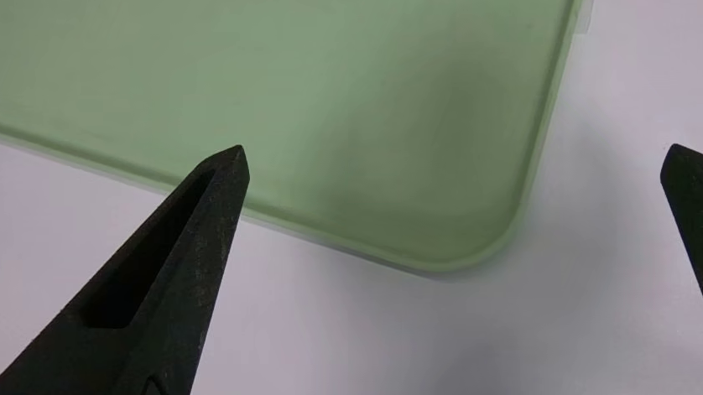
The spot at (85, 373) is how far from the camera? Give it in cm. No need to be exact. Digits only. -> 7
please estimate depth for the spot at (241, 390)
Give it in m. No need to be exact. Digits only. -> 0.24
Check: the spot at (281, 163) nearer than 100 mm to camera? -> no
